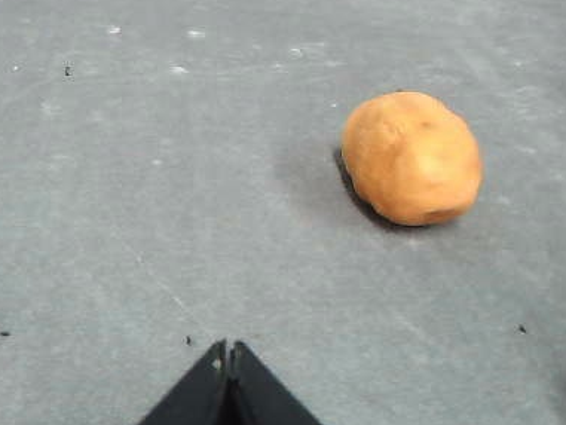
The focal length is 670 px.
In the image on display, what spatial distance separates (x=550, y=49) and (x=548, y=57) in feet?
0.059

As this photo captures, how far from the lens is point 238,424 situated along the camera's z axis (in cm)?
10.7

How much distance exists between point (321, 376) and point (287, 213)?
109mm

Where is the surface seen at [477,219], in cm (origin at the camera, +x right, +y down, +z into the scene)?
(10.4, 0.4, 37.1)

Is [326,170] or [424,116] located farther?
[326,170]

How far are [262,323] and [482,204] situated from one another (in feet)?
0.539

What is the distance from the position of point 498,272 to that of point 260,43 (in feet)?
0.927

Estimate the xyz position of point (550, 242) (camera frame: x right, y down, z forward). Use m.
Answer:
(0.137, 0.016, 0.361)

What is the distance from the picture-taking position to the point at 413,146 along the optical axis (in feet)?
1.070

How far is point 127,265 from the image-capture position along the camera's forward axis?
29.8 centimetres

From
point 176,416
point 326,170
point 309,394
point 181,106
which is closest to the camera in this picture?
point 176,416

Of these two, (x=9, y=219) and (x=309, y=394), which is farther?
(x=9, y=219)

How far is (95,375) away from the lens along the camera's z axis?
24.6cm

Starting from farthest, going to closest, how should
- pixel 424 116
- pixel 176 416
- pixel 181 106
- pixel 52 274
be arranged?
pixel 181 106, pixel 424 116, pixel 52 274, pixel 176 416

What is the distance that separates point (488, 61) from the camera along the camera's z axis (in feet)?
1.843

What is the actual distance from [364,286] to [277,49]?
273mm

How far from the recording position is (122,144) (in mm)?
383

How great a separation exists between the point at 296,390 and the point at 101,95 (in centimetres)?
25.5

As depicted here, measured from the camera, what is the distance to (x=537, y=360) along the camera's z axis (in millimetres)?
288

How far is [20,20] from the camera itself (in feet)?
1.680

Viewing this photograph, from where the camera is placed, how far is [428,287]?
1.041 feet

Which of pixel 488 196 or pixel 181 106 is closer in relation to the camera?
pixel 488 196

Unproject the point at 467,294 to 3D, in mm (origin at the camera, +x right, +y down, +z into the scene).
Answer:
(84, 38, 317)
